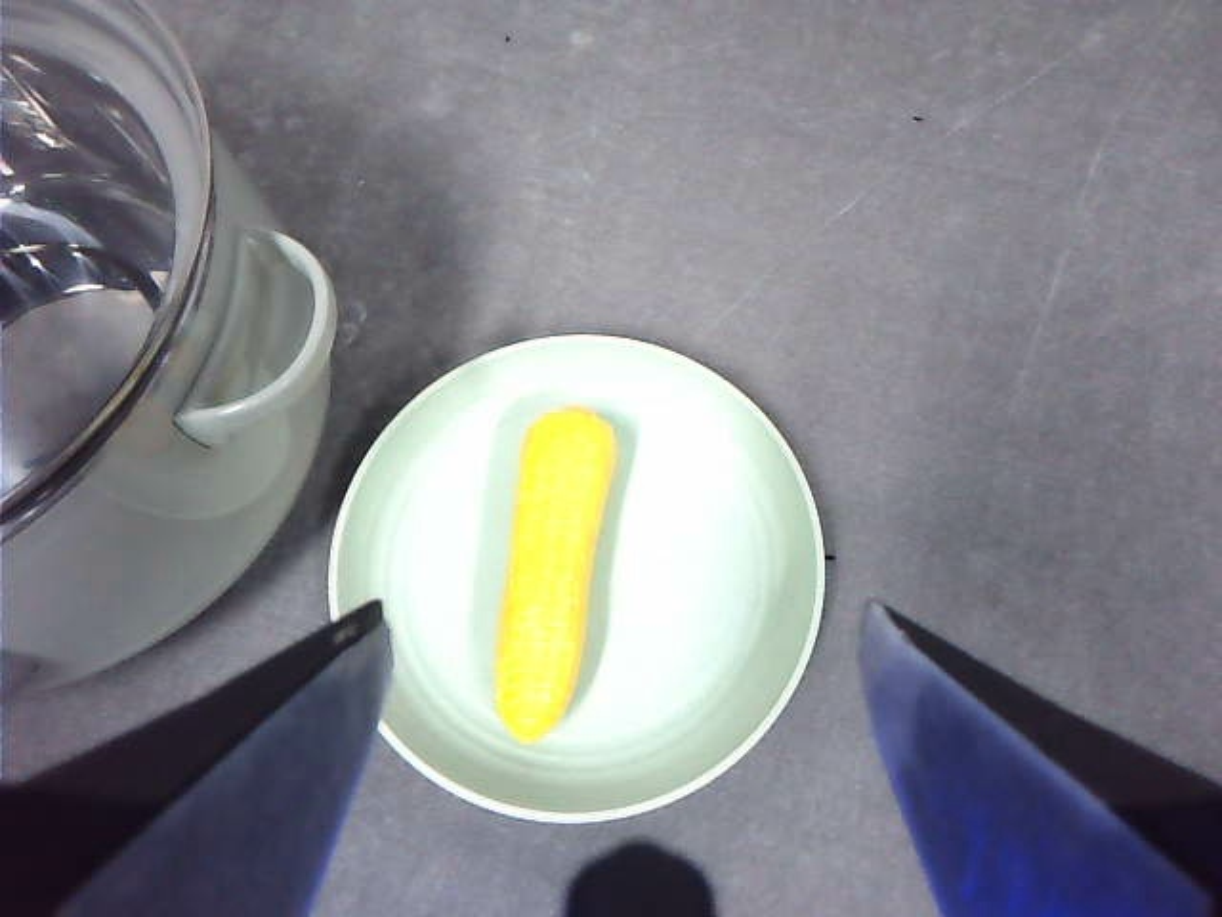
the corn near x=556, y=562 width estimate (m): 0.03
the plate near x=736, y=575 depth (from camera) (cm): 37
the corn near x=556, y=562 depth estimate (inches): 13
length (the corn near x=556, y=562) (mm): 135
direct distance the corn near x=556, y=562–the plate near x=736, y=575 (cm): 8
